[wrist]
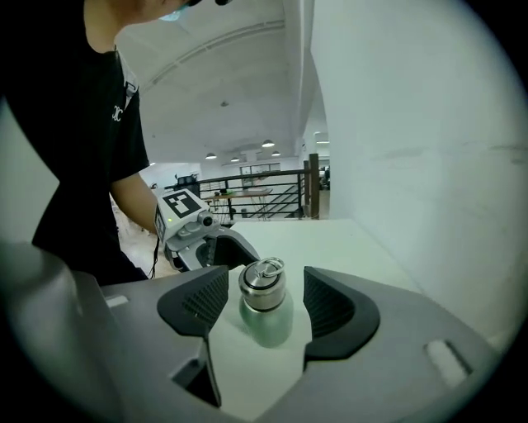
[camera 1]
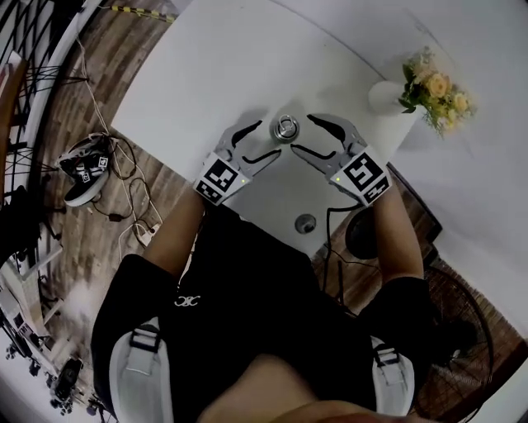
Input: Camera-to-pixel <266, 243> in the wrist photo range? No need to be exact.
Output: That's 17 inches.
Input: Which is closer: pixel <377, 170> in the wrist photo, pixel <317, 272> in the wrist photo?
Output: Pretty sure it's pixel <317, 272> in the wrist photo.
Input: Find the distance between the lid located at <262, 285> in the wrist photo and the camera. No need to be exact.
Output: Maybe 4 inches.
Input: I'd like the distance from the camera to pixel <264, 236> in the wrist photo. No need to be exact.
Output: Somewhere near 18 inches.
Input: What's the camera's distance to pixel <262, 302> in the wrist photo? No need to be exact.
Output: It's 4 inches away.
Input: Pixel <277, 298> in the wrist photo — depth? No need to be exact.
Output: 4 inches from the camera.
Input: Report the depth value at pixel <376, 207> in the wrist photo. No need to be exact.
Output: It's 14 inches away.
